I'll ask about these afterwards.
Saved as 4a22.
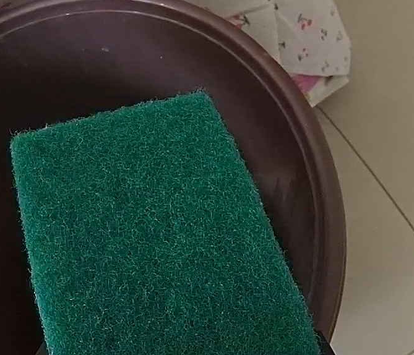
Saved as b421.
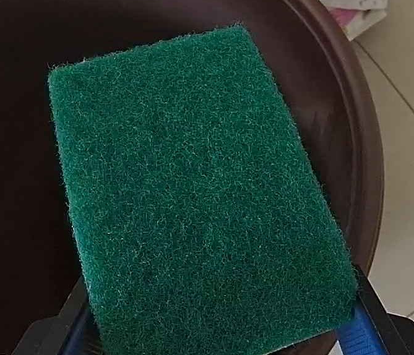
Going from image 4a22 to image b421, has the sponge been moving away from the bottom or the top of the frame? the bottom
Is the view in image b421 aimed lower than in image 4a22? yes
